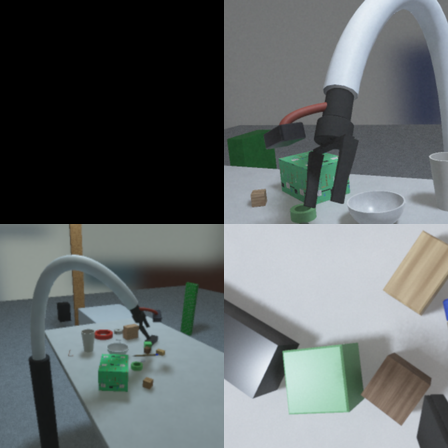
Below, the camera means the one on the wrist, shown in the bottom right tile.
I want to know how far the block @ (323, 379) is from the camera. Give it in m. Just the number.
0.153

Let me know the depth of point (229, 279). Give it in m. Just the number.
0.214

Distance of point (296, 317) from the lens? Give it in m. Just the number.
0.197

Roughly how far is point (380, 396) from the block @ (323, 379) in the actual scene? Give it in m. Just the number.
0.031

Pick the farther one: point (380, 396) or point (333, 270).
point (333, 270)

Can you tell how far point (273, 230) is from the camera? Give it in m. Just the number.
0.202

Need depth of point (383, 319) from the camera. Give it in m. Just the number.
0.177

